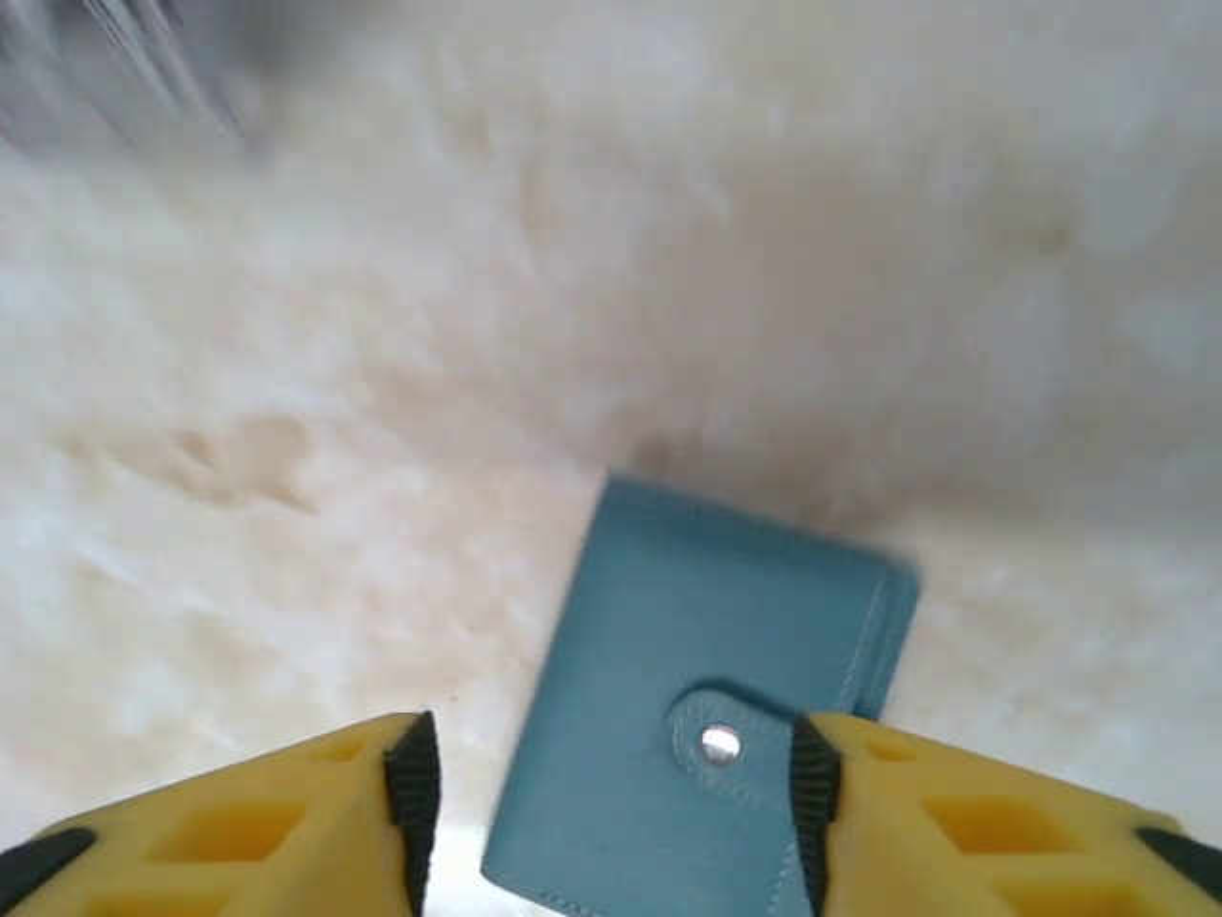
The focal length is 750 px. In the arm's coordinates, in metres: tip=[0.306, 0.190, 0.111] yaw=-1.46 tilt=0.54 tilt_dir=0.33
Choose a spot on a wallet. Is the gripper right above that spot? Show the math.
Wallet: pixel (718, 621)
Spot straight below the gripper: (659, 639)
Error right in the image ≈ 0.015 m
Error up in the image ≈ 0.004 m
Image right, in the arm's axes = (cos(yaw), sin(yaw)) = (cos(-1.46), sin(-1.46)) = (0.111, -0.994)
Image up, in the arm's axes = (-sin(yaw), cos(yaw)) = (0.994, 0.111)
Move = error right * image right + error up * image up = 0.015 * (0.111, -0.994) + 0.004 * (0.994, 0.111) = (0.006, -0.014) m
New position = tip + move = (0.306, 0.190) + (0.006, -0.014) = (0.312, 0.176) m
Distance to move = sqrt(0.006^2 + (-0.014)^2) = 0.015 m
Lined up (within 0.02 m)? 0.015 < 0.02, so yes
